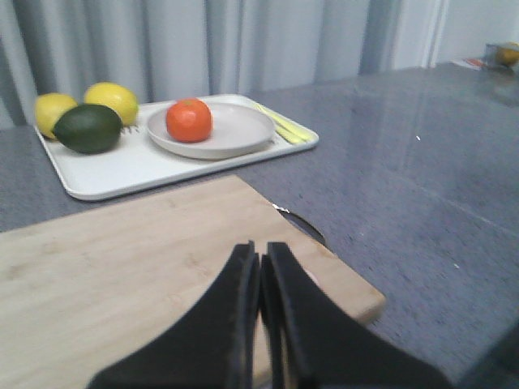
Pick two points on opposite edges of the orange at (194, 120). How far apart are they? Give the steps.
Real size ≈ 6.6 cm
Endpoints: (166, 120), (212, 120)
Size in pixels = 212 − 166 = 46 px
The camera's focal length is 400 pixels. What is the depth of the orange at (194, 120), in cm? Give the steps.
Distance from the camera = focal length × real size ÷ size in pixels = 400 × 6.6 ÷ 46 = 57.4 cm
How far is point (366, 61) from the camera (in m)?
1.116
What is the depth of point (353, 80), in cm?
103.9
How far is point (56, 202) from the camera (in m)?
0.452
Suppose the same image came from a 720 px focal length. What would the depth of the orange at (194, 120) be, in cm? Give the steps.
Distance from the camera = focal length × real size ÷ size in pixels = 720 × 6.6 ÷ 46 = 103.3 cm
